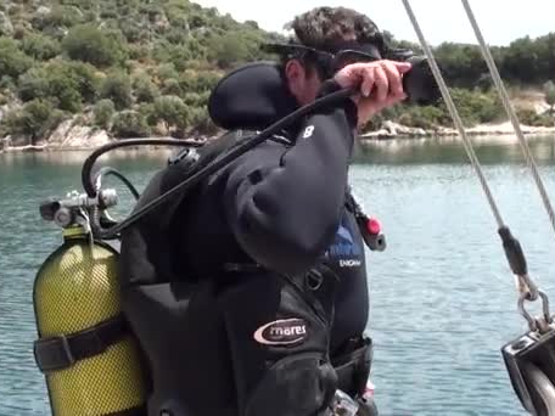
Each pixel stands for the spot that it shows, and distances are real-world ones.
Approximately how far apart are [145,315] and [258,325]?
249 mm

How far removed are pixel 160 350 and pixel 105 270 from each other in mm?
214

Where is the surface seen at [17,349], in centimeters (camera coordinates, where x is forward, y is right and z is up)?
(1454, -326, -178)

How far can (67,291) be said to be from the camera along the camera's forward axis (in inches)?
95.5

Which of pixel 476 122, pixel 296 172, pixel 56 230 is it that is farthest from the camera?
pixel 476 122

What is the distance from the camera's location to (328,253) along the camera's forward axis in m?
2.41

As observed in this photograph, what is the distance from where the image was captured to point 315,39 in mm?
2471

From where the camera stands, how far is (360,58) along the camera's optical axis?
245cm

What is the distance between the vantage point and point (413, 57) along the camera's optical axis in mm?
2469

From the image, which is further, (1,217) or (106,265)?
(1,217)

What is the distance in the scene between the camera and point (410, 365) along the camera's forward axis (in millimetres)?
13080

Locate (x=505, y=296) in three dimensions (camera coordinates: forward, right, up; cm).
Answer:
(1677, 330, -128)

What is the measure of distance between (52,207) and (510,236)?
0.97m

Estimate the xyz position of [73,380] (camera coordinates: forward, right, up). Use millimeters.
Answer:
(2455, -432, -365)

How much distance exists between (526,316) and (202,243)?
66 centimetres

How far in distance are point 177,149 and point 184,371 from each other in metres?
0.60

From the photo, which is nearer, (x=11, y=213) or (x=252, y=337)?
(x=252, y=337)

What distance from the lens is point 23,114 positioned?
7492cm

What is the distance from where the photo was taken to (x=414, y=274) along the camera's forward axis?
749 inches

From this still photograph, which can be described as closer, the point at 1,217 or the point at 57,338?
the point at 57,338

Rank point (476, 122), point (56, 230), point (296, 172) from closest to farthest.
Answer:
point (296, 172) → point (56, 230) → point (476, 122)

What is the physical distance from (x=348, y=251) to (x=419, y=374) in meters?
10.5

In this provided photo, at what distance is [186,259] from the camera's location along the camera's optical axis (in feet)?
7.89
